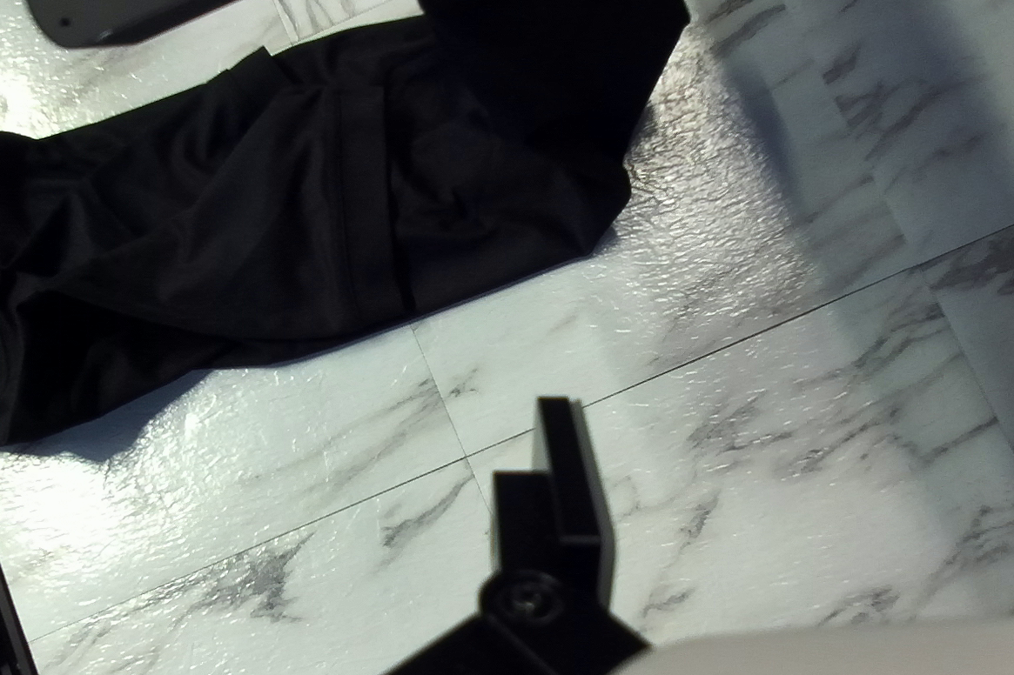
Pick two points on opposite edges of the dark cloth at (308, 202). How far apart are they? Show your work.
Actual size ~ 19.8 cm
Opposite edges: (253, 55), (359, 336)
Size in the image = sqrt((359 - 253)**2 + (336 - 55)**2) = 300 px
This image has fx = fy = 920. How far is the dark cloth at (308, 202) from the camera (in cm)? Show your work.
Distance = focal length * actual size / size in the image = 920 * 19.8 / 300 = 60.7 cm
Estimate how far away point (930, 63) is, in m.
0.585
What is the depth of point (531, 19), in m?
0.437
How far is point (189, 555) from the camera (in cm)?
58.6
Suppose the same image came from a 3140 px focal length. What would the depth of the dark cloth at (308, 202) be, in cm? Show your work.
Distance = focal length * actual size / size in the image = 3140 * 19.8 / 300 = 207.2 cm
